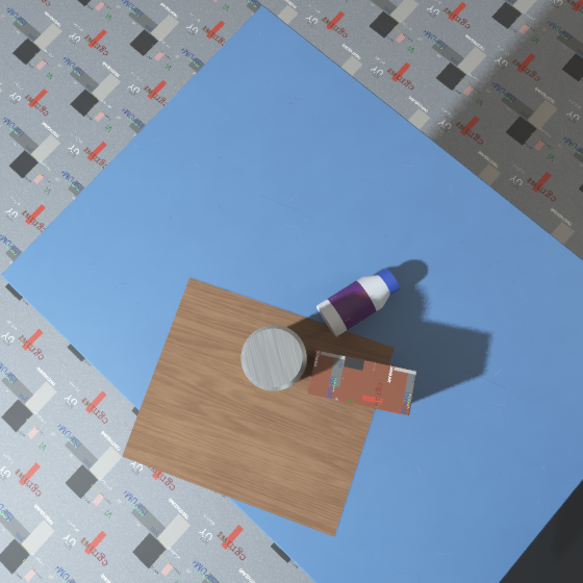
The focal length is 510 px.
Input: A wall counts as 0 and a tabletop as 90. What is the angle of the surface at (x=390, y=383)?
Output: 90 degrees
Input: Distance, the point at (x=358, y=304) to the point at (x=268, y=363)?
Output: 5.6 inches
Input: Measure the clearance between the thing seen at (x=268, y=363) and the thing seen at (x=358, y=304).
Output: 1.5 inches
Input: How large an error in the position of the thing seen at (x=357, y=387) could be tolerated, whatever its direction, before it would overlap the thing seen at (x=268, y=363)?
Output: 0.3 inches
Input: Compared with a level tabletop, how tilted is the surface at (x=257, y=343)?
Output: 1 degree
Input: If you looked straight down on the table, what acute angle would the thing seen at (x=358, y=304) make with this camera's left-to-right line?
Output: 32 degrees
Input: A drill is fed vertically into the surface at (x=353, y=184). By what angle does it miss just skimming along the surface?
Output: 90 degrees
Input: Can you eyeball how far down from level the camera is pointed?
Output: 81 degrees
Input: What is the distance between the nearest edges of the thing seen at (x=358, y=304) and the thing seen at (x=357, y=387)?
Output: 0.8 inches
